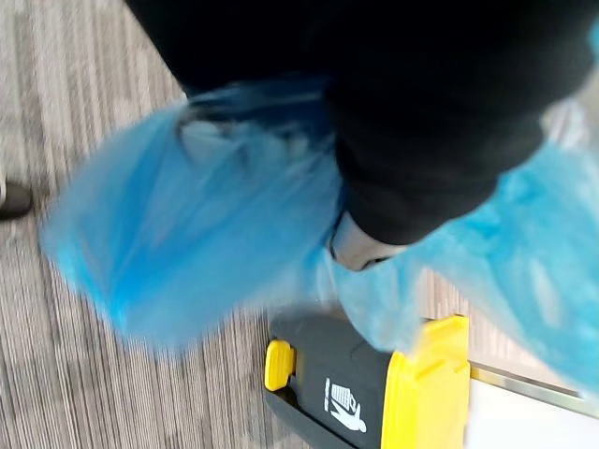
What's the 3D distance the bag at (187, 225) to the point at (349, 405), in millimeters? Roughly 571 millimeters in a straight line.
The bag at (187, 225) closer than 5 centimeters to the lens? no
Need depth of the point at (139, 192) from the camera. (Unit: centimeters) It's 9.5 centimeters away.
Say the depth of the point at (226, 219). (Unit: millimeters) 99 millimeters, roughly.
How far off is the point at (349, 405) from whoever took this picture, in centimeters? 54.5 centimeters, roughly.
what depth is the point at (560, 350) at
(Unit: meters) The camera is 0.102 meters from the point at (560, 350).
